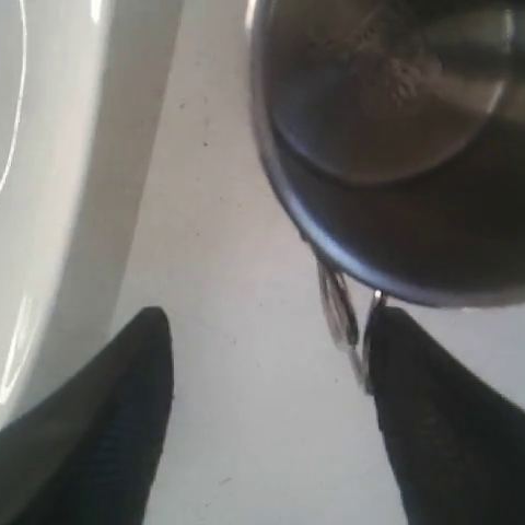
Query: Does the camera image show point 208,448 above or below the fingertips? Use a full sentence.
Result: Point 208,448 appears below the fingertips in the camera image.
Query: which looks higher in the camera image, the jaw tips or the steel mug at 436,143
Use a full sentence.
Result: The steel mug at 436,143 is higher in the camera image.
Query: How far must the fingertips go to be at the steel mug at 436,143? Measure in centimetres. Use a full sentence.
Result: The gap from the gripper tips to the steel mug at 436,143 is around 8.3cm.
